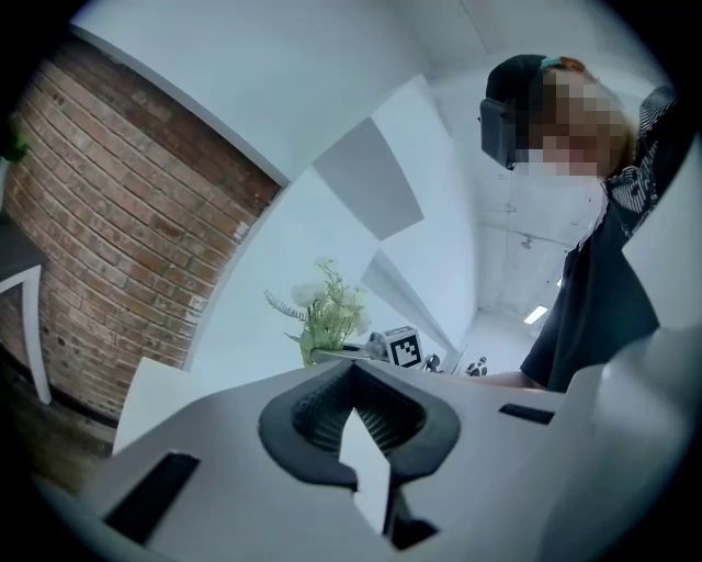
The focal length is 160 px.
Question: What distance separates the point at column 239, row 325 from the camera?
1) 0.856 metres
2) 0.434 metres
3) 0.220 metres
4) 1.686 metres
Answer: 2

Question: Q: distance between the point at column 355, row 250 and the point at column 239, row 325?
1) 0.769 metres
2) 0.479 metres
Answer: 2

Question: Depth reading at the point at column 387, row 171?
1) 0.228 metres
2) 0.672 metres
3) 0.469 metres
4) 0.327 metres
Answer: 3

Question: Say the depth of the point at column 343, row 269.
1) 0.630 metres
2) 0.942 metres
3) 1.408 metres
4) 0.421 metres
Answer: 1

